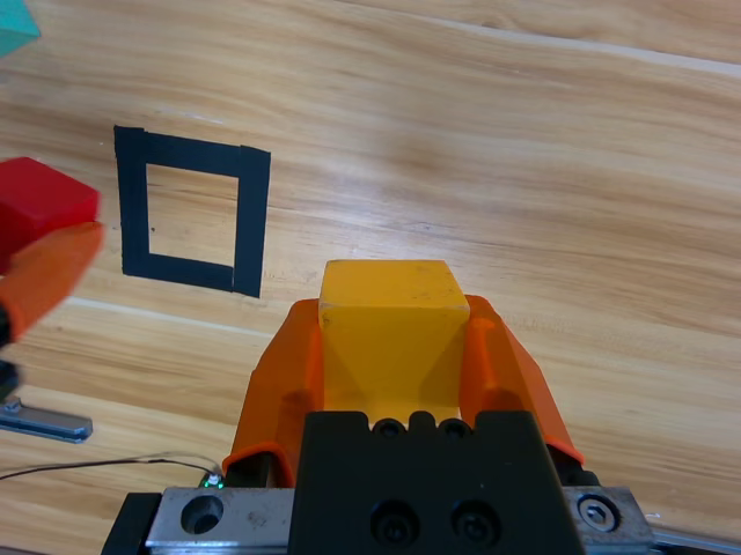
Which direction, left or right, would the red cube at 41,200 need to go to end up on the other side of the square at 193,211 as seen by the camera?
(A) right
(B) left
(A) right
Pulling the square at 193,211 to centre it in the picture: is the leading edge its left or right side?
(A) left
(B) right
(B) right
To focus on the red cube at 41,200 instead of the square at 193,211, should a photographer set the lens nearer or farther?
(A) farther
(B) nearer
(B) nearer
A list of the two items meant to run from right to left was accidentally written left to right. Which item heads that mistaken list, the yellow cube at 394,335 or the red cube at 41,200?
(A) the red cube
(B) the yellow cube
(A) the red cube
